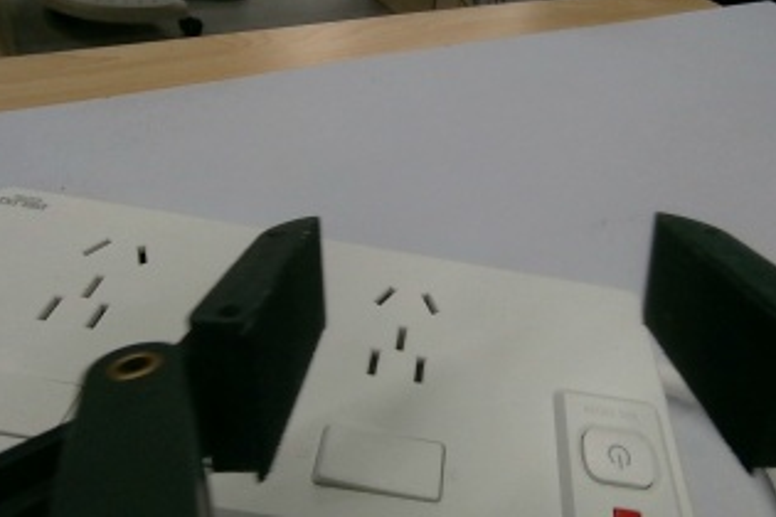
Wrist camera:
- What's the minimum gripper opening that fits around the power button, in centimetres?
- Best guess: 1.8 cm.
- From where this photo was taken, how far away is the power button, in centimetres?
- Its depth is about 13.4 cm.
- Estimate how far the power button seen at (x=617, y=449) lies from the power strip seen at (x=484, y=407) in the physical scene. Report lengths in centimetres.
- Just about 3.5 cm.
